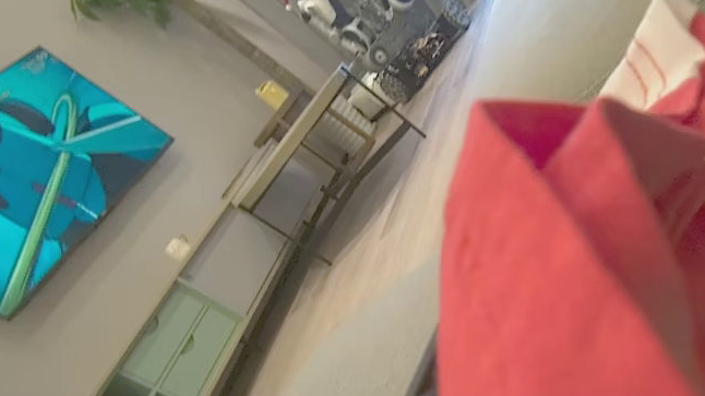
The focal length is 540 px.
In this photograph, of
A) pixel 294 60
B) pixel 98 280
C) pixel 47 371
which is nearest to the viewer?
pixel 47 371

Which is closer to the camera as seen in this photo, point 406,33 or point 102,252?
point 102,252

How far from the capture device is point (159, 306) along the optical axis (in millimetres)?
2311

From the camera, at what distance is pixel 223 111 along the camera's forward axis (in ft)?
11.634

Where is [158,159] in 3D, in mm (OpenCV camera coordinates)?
(-957, -179, 3063)

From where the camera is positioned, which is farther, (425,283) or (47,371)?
(47,371)

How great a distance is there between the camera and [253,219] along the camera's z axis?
9.142 ft

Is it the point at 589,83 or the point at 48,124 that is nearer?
the point at 589,83

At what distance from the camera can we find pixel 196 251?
99.58 inches

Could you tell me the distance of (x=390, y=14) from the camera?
342.8cm

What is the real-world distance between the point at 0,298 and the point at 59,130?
874mm

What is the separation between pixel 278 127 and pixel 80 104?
0.921 m

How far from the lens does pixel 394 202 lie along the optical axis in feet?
7.233

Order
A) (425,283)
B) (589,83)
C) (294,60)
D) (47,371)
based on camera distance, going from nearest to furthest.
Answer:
(425,283)
(589,83)
(47,371)
(294,60)

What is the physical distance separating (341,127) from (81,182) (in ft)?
4.618

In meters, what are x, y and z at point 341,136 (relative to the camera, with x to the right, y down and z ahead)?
(-0.056, -0.373, 3.520)

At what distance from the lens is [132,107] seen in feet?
10.583

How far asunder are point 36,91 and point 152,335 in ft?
4.598

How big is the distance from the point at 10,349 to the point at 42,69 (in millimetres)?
1400

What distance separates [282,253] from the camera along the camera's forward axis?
2.767 metres

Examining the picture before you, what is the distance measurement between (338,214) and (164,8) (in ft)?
5.505

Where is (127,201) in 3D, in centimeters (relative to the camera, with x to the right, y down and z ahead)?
(-105.2, 3.1, 288.5)

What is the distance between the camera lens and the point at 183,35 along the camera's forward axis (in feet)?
12.262
